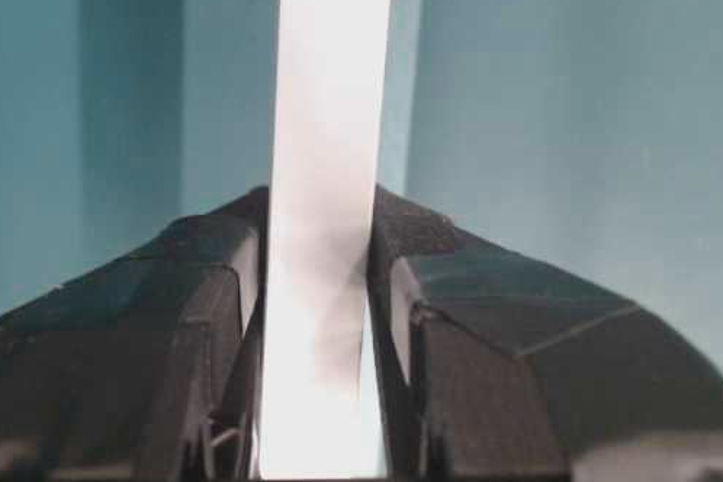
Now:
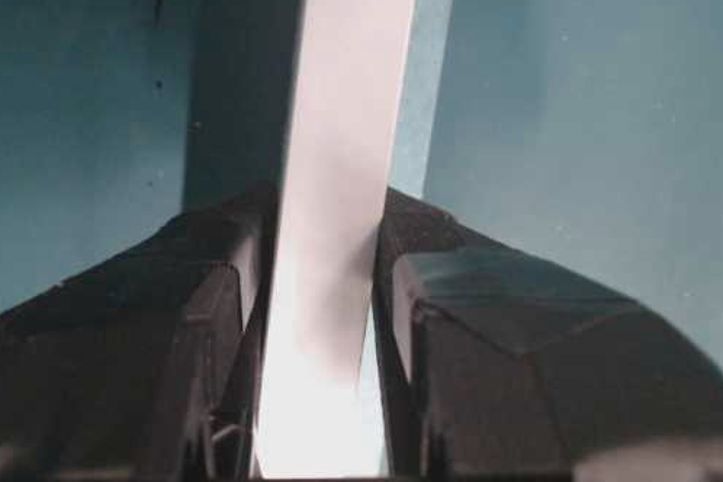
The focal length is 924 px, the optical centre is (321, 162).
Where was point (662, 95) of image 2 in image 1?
[549, 57]
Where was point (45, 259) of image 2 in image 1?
[194, 176]
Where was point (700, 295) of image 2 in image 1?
[587, 179]
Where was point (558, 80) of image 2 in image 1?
[486, 52]
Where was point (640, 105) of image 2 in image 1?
[536, 63]
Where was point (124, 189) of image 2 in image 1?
[238, 131]
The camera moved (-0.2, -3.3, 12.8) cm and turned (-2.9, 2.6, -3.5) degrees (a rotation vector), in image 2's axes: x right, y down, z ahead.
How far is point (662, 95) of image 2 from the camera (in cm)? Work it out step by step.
Match in image 1: (549, 57)
Lens distortion: small
Corrected for the turn = (549, 57) rotated by (2.9, -2.6, 3.5) degrees = (514, 24)
Shift in x = 514 - 662 = -148 px
Pixels from centre = 514 - 321 = 193 px
Depth = (focal length * move right - pixels from centre * move ahead) / shift = (924 * (-0.2) - 193 * 12.8) / (-148) = (-184.8 - 2470.4) / (-148) = -2655.2 / (-148) = 17.9 cm
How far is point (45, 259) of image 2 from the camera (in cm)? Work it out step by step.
Match in image 1: (194, 176)
Lens distortion: small
Corrected for the turn = (194, 176) rotated by (2.9, -2.6, 3.5) degrees = (152, 120)
Shift in y = 120 - 259 = -139 px
Pixels from centre = 120 - 162 = -42 px
Depth = (focal length * move down - pixels from centre * move ahead) / shift = (924 * (-3.3) - (-42) * 12.8) / (-139) = (-3049.2 - (-537.6)) / (-139) = -2511.6 / (-139) = 18.1 cm
